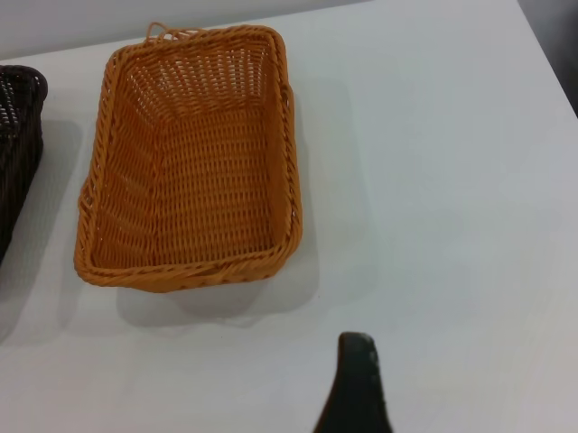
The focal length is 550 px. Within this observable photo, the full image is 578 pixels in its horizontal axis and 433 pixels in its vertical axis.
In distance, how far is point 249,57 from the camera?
596 millimetres

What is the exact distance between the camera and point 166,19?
29.37 inches

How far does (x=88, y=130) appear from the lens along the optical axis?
0.649 m

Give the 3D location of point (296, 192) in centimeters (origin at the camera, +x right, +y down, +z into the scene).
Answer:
(1.1, -2.5, 47.4)

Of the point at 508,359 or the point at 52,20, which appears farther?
the point at 52,20

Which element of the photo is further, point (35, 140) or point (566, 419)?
point (35, 140)

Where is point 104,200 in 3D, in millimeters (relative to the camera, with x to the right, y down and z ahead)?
(-164, -19, 504)

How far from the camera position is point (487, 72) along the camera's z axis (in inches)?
24.54

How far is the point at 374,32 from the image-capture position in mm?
677

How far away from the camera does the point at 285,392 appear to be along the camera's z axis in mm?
463

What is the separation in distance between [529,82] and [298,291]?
35.1 centimetres

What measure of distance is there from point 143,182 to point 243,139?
11.9 centimetres

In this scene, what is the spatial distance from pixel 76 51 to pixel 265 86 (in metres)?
0.283

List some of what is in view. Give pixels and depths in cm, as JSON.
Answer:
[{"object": "black basket", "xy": [18, 135], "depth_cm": 57.5}, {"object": "brown basket", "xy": [191, 162], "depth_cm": 60.4}]

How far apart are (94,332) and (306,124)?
30.8cm

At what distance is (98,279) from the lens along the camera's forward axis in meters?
0.449

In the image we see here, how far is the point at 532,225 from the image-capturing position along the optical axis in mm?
518
